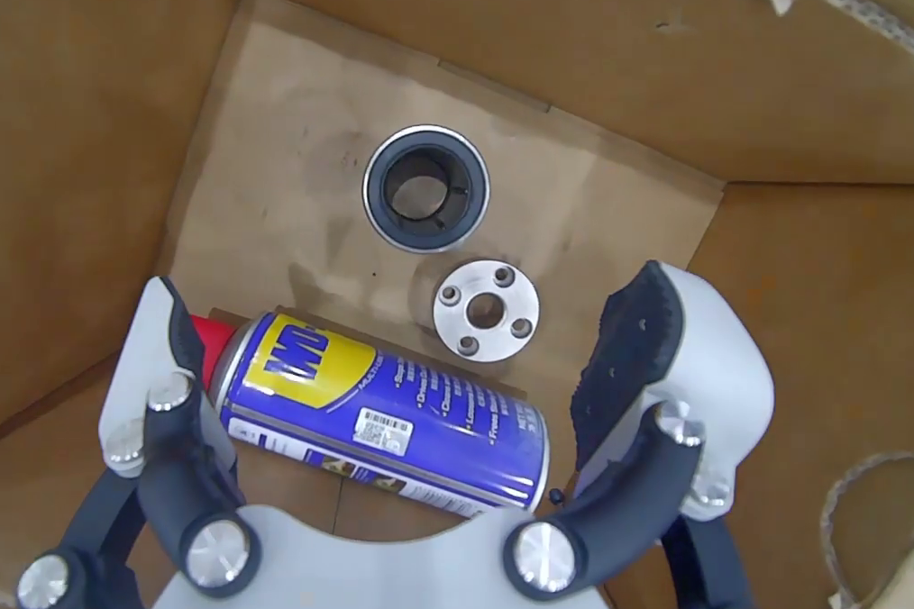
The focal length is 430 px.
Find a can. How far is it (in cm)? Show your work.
Location: (305, 392)
Edges: (218, 362), (546, 474)
Span in pixels = √((546 - 218)² + (474 - 362)²) = 347 px
True span ≈ 16.4 cm
Depth = focal length · true span / span in pixels = 430 · 16.4 / 347 = 20.3 cm
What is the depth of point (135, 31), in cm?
15.9
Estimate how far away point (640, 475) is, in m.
0.066
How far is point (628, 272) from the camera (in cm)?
24.5
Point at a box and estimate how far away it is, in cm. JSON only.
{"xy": [165, 25], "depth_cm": 17.4}
